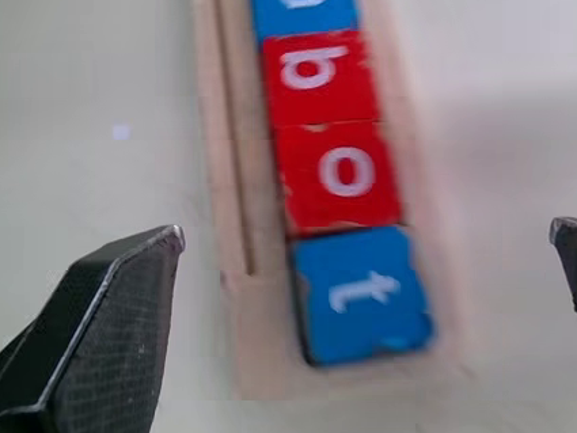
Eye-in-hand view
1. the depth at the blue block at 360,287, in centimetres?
13.8 centimetres
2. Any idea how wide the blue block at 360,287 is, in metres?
0.032 metres
